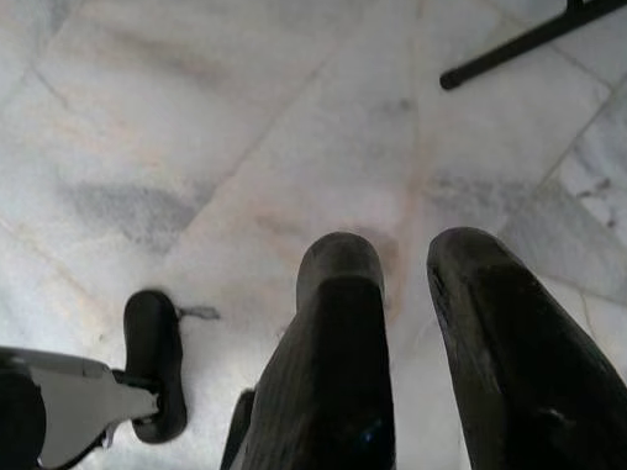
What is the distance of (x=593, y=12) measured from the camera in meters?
0.47

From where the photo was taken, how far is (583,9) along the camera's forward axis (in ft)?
1.55

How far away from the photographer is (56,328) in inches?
26.72

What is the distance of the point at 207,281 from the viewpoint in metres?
0.66

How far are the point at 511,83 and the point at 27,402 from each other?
0.61 meters

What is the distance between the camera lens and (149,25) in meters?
0.68

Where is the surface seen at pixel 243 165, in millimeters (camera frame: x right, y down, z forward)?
(-91, -90, 657)

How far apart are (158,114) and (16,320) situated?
33.6cm

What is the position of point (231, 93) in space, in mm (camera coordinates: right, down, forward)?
(-108, -187, 661)

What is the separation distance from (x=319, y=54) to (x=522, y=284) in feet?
2.06

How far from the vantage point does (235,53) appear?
0.66 meters

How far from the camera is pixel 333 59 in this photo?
0.65m

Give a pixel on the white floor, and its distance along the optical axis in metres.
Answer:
(193,86), 0.667 metres

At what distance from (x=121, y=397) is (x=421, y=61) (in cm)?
52.6

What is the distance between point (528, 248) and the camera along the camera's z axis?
629 mm
